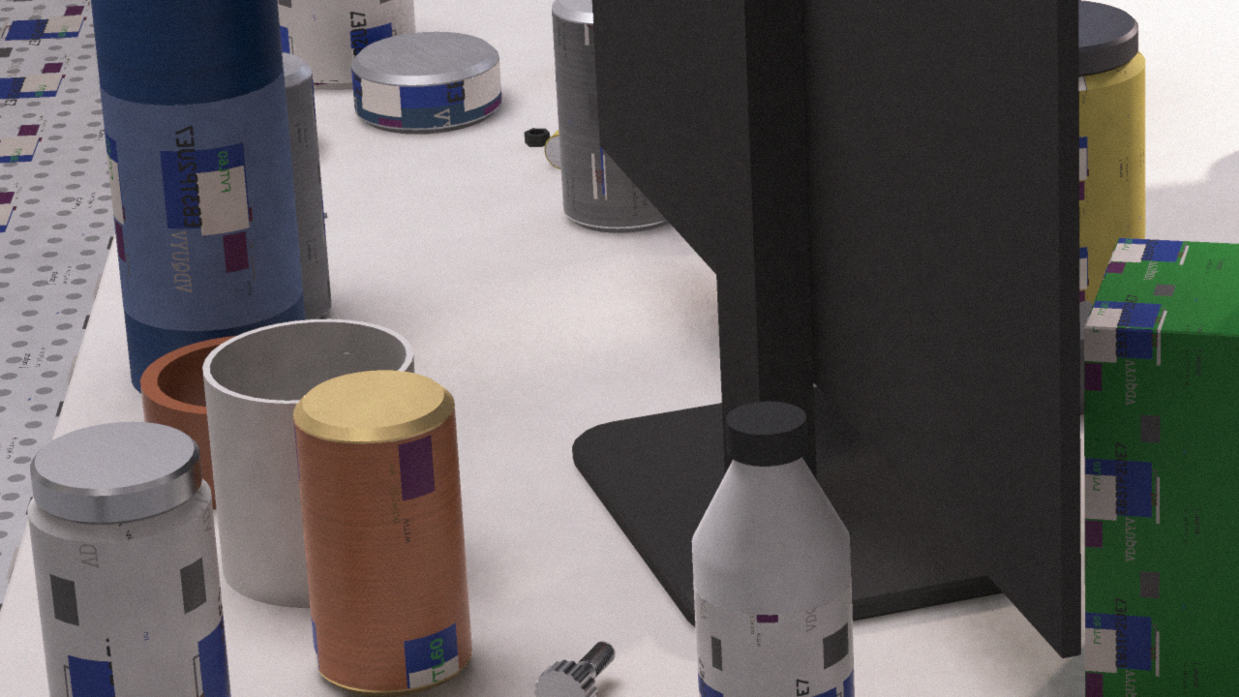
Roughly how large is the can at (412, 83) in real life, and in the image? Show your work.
True span ≈ 8.3 cm
Edge pixels: (353, 87), (499, 78)
Span in pixels = √((499 − 353)² + (87 − 78)²) = 146 px
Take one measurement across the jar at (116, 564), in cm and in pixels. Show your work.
True span ≈ 6.9 cm
Edge pixels: (35, 573), (217, 555)
Span in pixels = √((217 − 35)² + (573 − 555)²) = 183 px
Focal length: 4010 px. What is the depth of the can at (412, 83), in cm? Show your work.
Distance from the camera = focal length × true span / span in pixels = 4010 × 8.3 / 146 = 228.0 cm
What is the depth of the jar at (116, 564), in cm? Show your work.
Distance from the camera = focal length × true span / span in pixels = 4010 × 6.9 / 183 = 151.2 cm
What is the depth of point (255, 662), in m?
1.692
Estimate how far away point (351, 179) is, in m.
2.217
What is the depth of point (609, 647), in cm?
165.6
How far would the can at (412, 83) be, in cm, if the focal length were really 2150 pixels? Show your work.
Distance from the camera = focal length × true span / span in pixels = 2150 × 8.3 / 146 = 122.2 cm
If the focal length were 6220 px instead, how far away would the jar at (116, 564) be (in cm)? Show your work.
Distance from the camera = focal length × true span / span in pixels = 6220 × 6.9 / 183 = 234.5 cm
